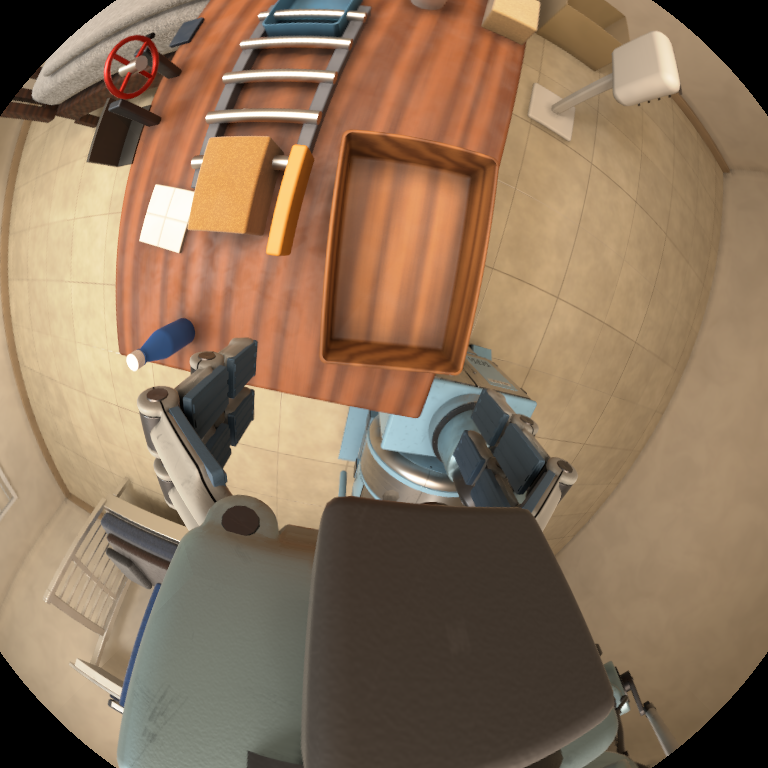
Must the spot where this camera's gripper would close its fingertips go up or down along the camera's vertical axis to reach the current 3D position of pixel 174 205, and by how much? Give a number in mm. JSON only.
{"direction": "up", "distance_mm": 284}

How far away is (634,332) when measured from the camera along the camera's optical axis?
127.6cm

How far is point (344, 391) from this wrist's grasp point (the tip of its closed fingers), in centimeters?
30.9

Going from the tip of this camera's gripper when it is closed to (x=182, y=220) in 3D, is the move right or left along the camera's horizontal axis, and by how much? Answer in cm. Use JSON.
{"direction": "left", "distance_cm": 29.5}

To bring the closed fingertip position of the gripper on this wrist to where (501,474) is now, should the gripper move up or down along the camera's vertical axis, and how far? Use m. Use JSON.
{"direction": "down", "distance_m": 0.034}

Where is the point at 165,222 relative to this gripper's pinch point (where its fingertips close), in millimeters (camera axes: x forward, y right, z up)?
(146, -331, 262)

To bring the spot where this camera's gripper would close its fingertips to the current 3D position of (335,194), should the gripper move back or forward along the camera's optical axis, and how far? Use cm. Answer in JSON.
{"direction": "forward", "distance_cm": 10.0}

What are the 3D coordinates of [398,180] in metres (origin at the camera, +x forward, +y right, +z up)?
(0.312, 0.020, 0.275)

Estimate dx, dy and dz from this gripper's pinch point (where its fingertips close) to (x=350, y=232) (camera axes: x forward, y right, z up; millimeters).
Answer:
(193, -35, 216)

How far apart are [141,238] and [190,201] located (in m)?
0.115

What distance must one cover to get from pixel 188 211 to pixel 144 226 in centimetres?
9.7

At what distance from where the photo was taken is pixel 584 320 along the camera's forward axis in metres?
1.232

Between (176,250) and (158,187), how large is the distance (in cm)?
12.2

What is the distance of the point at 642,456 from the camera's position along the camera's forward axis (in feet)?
5.832

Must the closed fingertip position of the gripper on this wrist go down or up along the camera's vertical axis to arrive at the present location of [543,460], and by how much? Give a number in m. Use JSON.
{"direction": "down", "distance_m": 0.019}

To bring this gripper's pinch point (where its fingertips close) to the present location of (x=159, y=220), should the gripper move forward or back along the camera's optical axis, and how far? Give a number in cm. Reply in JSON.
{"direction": "forward", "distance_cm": 14.2}

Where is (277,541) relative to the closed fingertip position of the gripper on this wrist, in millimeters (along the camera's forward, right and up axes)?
(-105, -10, -19)

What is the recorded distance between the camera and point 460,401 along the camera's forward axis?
64.6 cm

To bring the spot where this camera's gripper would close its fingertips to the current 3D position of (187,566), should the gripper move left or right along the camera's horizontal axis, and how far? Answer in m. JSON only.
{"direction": "left", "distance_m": 0.022}

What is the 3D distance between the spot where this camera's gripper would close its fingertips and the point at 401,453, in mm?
648
